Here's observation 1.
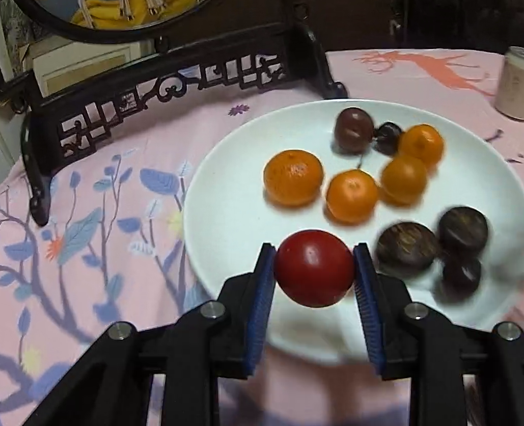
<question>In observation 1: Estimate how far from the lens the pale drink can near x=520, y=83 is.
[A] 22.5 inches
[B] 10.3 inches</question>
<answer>B</answer>
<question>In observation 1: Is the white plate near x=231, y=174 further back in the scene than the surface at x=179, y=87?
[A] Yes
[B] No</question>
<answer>B</answer>
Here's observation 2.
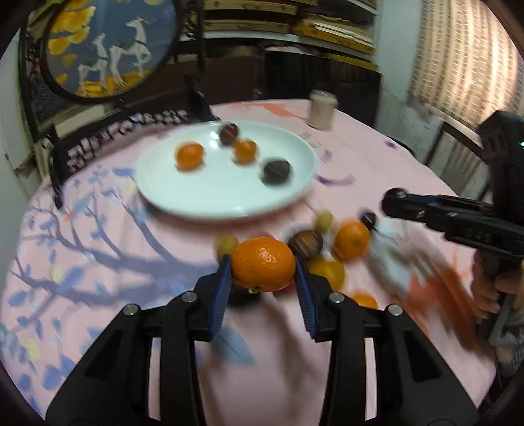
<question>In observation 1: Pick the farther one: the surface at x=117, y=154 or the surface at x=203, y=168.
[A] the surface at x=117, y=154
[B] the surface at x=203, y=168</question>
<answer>A</answer>
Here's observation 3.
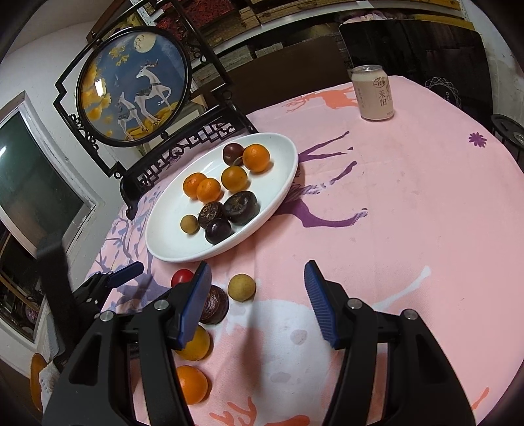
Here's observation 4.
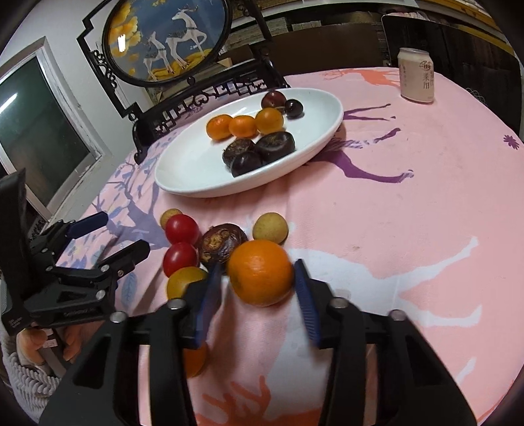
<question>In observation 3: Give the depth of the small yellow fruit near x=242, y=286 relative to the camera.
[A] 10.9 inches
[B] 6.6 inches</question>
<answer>B</answer>
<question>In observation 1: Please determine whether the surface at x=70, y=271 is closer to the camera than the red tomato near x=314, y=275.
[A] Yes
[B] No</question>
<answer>B</answer>
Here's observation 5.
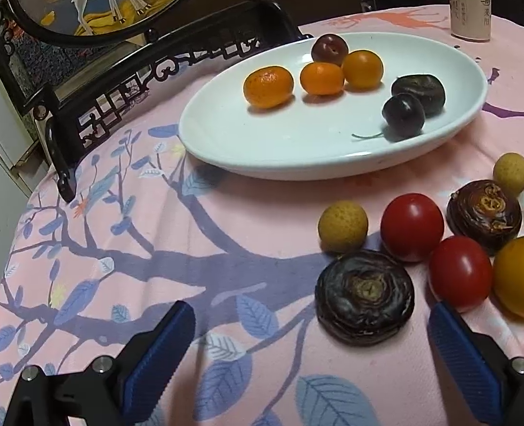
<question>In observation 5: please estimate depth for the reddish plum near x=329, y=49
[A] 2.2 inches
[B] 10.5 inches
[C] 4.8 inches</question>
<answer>B</answer>
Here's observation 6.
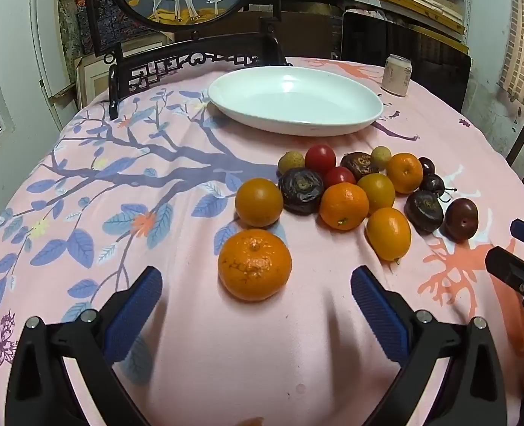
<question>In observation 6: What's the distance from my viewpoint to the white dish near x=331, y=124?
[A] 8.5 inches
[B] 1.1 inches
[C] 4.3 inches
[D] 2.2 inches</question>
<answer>A</answer>
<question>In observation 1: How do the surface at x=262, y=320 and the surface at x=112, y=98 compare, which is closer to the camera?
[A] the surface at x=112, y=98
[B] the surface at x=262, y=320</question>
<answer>B</answer>
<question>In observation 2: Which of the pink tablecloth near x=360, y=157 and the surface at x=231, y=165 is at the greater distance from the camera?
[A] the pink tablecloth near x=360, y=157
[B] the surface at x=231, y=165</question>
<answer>A</answer>
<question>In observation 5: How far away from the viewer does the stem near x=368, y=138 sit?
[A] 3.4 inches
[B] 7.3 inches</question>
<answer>B</answer>
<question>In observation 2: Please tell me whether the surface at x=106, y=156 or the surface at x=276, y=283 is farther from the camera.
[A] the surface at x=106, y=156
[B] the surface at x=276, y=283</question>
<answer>A</answer>
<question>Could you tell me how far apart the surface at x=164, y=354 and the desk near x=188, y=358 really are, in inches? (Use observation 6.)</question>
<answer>0.6 inches</answer>
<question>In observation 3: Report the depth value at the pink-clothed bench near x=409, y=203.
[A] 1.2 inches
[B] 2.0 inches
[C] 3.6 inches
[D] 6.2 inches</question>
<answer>D</answer>
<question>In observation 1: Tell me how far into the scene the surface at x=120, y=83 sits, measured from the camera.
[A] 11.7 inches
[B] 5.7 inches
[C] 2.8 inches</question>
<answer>A</answer>
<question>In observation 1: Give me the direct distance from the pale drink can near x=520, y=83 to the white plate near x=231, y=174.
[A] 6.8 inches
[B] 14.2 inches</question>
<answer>B</answer>
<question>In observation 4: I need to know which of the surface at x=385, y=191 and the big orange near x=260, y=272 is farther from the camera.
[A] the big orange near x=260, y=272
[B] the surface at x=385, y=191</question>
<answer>B</answer>
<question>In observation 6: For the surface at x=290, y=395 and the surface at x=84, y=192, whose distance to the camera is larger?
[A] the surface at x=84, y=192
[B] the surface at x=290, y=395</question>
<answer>A</answer>
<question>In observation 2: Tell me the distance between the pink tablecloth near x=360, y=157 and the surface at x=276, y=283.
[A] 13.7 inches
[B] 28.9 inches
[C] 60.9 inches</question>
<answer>A</answer>
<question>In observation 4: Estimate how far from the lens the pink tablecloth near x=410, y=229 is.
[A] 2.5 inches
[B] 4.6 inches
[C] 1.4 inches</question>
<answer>B</answer>
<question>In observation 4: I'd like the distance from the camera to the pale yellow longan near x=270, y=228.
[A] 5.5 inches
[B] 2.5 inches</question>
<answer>A</answer>
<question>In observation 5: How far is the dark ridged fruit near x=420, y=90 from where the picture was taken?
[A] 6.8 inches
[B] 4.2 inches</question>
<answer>A</answer>
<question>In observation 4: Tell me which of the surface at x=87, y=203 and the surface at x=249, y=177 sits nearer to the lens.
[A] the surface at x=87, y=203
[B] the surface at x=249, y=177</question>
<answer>B</answer>
